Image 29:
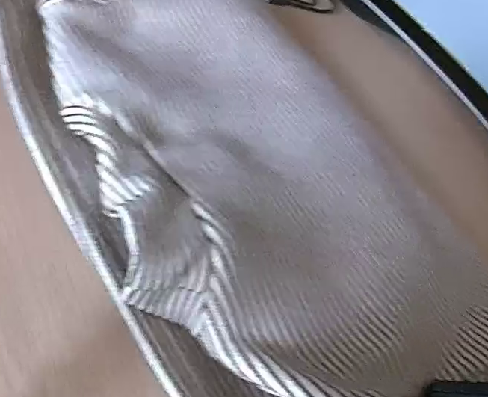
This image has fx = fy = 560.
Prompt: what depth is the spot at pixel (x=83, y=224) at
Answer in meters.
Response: 0.215 m

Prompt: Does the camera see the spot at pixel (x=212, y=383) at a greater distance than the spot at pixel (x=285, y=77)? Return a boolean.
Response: false

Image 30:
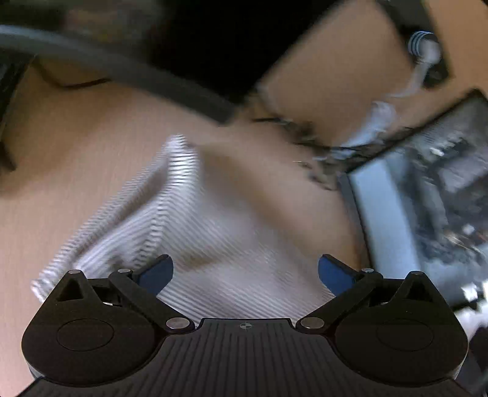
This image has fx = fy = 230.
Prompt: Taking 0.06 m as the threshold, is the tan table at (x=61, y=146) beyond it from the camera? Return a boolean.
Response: true

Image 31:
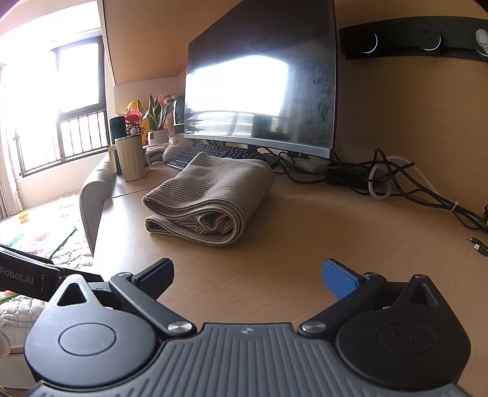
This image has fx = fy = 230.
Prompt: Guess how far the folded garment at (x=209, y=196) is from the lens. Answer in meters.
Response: 0.271 m

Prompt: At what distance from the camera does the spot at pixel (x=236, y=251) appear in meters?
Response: 0.262 m

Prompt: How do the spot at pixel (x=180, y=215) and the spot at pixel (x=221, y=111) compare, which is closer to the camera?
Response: the spot at pixel (x=180, y=215)

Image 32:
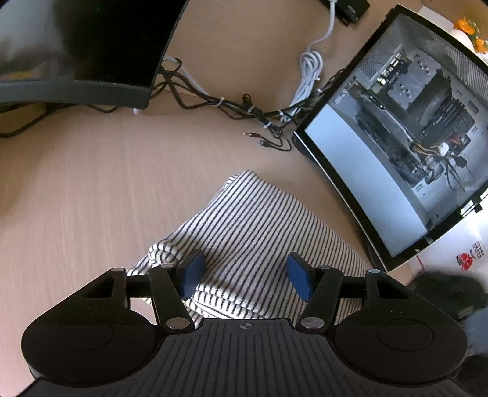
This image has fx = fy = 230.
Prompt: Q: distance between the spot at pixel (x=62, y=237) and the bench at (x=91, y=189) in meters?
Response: 0.056 m

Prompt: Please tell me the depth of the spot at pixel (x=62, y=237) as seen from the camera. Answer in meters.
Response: 0.143 m

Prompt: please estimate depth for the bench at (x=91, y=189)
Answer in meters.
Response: 0.182 m

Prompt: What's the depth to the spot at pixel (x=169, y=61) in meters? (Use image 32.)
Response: 0.271 m

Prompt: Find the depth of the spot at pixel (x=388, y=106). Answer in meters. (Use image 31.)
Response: 0.380 m

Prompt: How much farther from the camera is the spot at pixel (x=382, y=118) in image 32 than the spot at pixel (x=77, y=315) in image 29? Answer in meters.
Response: 0.149 m

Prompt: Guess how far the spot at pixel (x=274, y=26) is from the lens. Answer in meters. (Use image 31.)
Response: 0.344 m

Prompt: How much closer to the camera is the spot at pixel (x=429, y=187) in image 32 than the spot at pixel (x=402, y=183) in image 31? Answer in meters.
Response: 0.125 m

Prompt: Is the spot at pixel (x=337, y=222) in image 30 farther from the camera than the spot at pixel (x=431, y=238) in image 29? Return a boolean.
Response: true

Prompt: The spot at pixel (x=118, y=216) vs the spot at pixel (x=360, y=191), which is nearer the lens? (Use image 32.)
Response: the spot at pixel (x=118, y=216)

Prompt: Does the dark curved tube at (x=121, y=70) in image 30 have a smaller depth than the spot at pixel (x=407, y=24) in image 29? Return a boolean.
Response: true

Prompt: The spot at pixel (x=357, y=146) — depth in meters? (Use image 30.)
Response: 0.432 m

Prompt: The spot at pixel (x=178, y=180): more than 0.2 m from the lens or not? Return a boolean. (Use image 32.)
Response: true

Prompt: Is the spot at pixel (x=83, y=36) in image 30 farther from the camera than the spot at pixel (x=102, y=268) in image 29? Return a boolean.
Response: false

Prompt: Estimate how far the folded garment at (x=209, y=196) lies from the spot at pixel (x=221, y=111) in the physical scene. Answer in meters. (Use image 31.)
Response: 0.390 m

